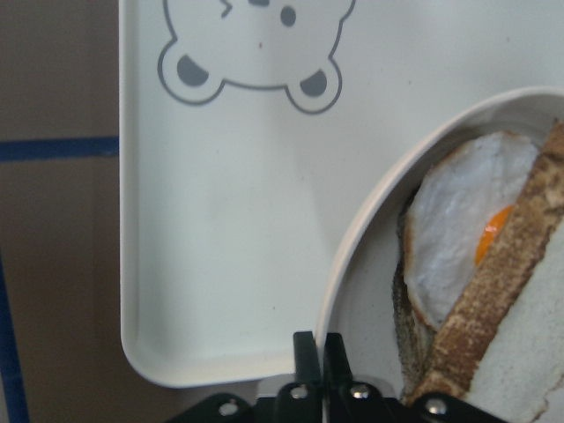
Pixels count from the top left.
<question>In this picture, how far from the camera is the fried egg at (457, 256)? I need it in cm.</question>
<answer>16.7 centimeters</answer>
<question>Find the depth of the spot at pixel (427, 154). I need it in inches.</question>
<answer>6.7 inches</answer>
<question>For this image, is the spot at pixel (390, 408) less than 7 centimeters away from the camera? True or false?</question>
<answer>false</answer>
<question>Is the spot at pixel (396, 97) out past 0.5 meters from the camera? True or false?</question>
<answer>false</answer>
